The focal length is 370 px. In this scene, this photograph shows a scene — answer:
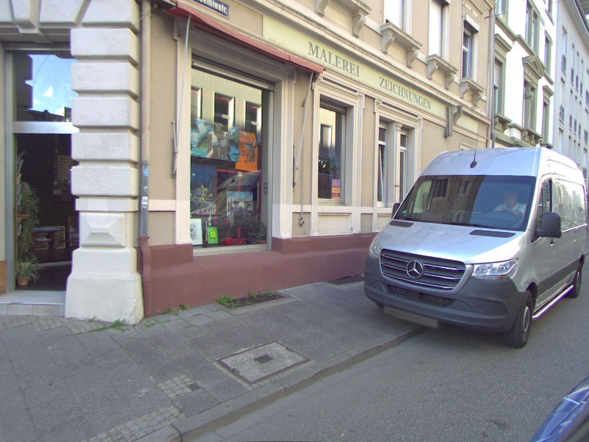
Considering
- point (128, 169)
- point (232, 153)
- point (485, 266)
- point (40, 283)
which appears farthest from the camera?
point (232, 153)

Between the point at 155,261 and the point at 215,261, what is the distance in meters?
0.95

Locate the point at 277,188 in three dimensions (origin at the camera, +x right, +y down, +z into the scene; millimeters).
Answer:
(-319, -579, 6631)

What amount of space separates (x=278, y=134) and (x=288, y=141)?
23cm

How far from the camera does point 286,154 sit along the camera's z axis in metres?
6.61

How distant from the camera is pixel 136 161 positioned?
183 inches

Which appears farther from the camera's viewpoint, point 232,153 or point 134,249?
point 232,153

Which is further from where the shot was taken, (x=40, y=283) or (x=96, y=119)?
(x=40, y=283)

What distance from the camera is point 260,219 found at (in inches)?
279

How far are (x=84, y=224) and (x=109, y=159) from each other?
2.76 ft

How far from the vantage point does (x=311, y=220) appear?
7.12m

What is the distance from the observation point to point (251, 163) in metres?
6.82

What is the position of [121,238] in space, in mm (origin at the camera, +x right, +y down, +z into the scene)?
(-2162, 212, 4500)

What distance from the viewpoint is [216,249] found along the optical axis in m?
5.88

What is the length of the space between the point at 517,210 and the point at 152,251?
198 inches

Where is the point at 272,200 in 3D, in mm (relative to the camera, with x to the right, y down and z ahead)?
(-408, -371, 6679)

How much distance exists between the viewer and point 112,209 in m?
4.52

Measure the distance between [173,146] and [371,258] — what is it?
3.11 meters

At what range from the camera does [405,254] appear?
182 inches

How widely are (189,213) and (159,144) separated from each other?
40.0 inches

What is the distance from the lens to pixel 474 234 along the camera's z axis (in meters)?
4.44

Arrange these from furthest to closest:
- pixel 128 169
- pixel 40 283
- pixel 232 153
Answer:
pixel 232 153 → pixel 40 283 → pixel 128 169

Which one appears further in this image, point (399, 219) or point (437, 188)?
point (437, 188)
